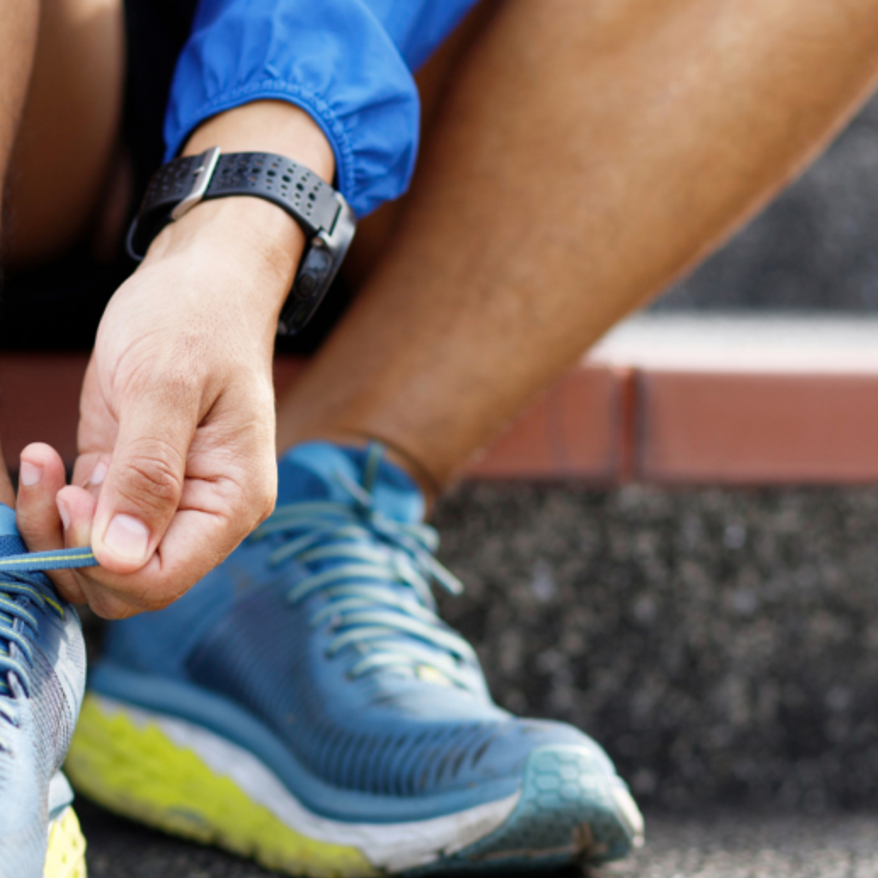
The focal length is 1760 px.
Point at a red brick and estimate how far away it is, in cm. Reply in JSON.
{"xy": [865, 429], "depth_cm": 78.4}
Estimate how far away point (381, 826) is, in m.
0.62
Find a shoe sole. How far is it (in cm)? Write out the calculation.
Location: (320, 846)
Edges: (65, 773), (640, 841)
Size in the image = √((640 − 65)² + (841 − 773)²) = 579 px
True size ≈ 21.3 cm
Distance from the camera = focal length × true size ÷ size in the image = 1760 × 21.3 ÷ 579 = 64.7 cm
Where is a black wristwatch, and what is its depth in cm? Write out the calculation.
Location: (264, 186)
Edges: (155, 176), (347, 250)
Size in the image = √((347 − 155)² + (250 − 176)²) = 206 px
True size ≈ 6.8 cm
Distance from the camera = focal length × true size ÷ size in the image = 1760 × 6.8 ÷ 206 = 58.1 cm
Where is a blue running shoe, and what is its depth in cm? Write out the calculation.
Location: (337, 705)
Edges: (113, 627), (640, 831)
Size in the image = √((640 − 113)² + (831 − 627)²) = 565 px
True size ≈ 21.8 cm
Distance from the camera = focal length × true size ÷ size in the image = 1760 × 21.8 ÷ 565 = 67.9 cm
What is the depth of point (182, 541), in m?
0.53
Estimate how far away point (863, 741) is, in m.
0.78
